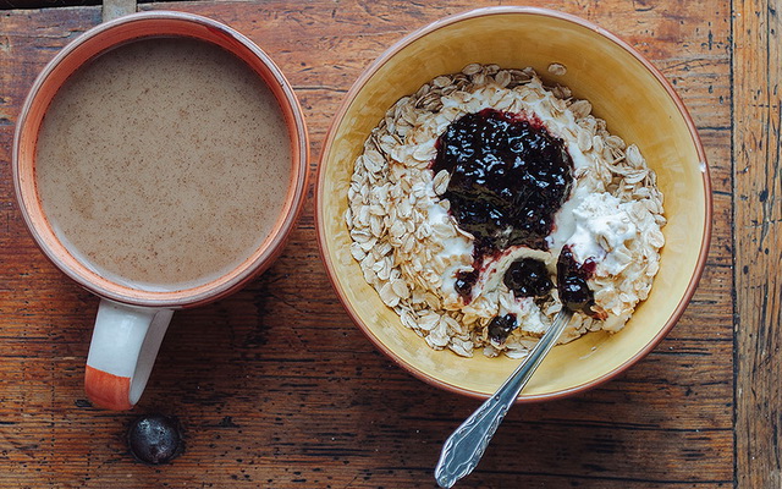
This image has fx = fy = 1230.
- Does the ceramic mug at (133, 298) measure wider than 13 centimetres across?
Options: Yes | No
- No
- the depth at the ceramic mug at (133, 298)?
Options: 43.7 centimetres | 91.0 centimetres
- 43.7 centimetres
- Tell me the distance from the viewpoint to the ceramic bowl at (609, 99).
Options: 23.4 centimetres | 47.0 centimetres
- 47.0 centimetres
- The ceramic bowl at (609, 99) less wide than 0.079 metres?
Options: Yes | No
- No
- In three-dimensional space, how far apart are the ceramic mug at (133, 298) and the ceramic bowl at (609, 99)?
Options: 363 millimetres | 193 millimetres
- 193 millimetres
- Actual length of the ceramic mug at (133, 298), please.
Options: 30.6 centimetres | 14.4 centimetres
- 14.4 centimetres
